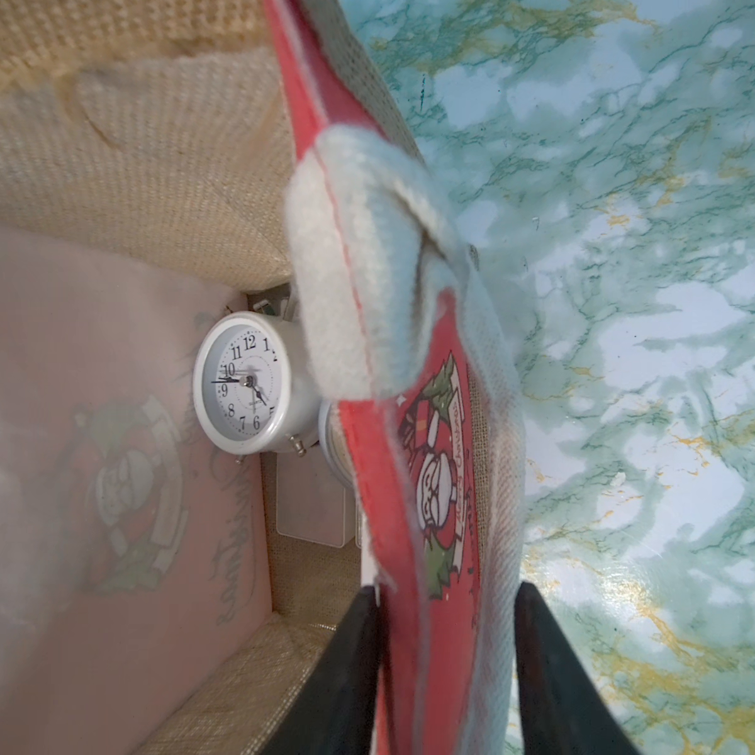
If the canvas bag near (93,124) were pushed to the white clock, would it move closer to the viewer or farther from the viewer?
farther
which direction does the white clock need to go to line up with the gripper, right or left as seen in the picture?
right
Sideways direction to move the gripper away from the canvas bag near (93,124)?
right
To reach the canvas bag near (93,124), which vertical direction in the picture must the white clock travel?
up
